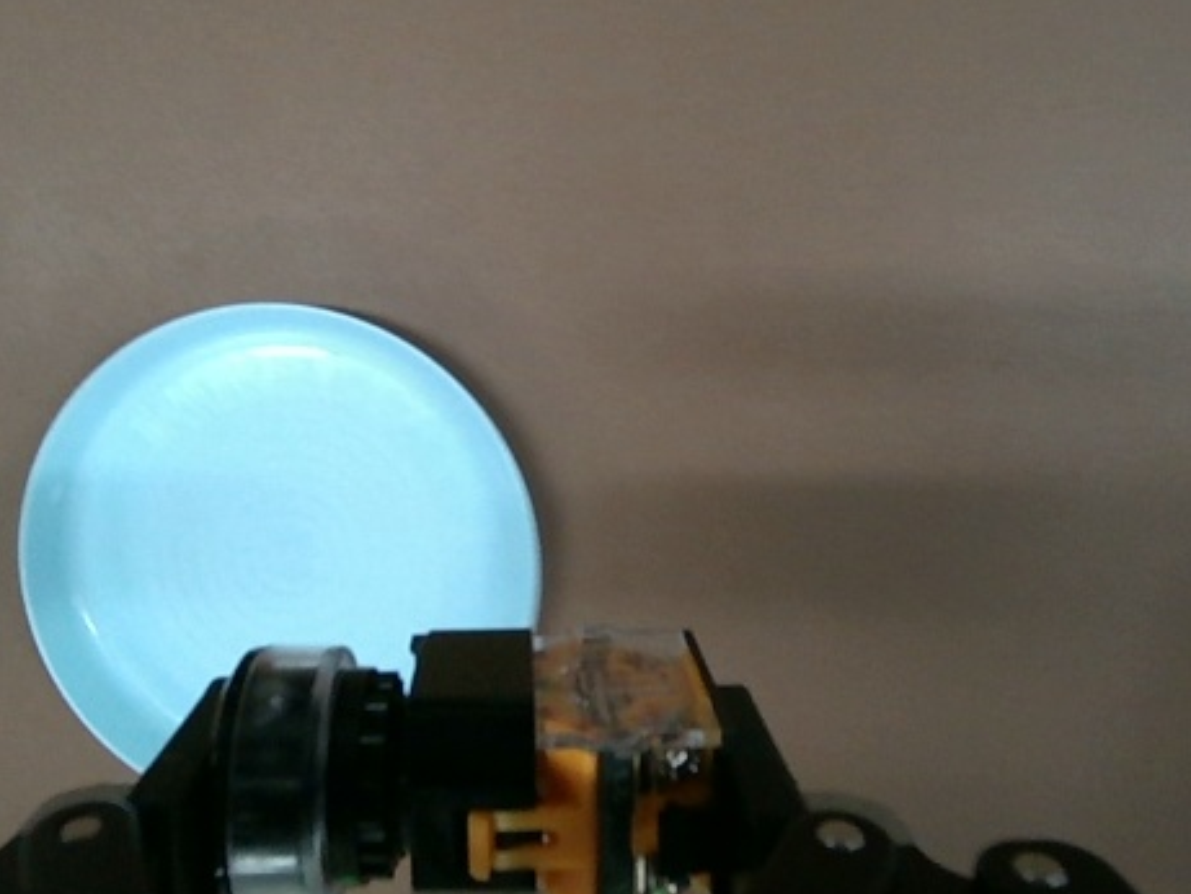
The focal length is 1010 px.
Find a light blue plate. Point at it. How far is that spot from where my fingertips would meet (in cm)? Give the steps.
Where the fingertips would meet: pixel (480, 756), depth ~ 16.4 cm
Light blue plate: pixel (267, 476), depth ~ 35.4 cm
Ahead = object depth - fingertip depth = 35.4 - 16.4 = 19.0 cm
Right of the fingertips ~ -8.7 cm
Down from the fingertips ~ -2.7 cm
Straight-line distance = sqrt(ahead**2 + right**2 + down**2) = sqrt(19.0**2 + (-8.7)**2 + (-2.7)**2) = 21.1 cm
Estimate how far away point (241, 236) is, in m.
0.35
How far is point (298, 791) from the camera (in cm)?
12.6
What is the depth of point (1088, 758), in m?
0.36
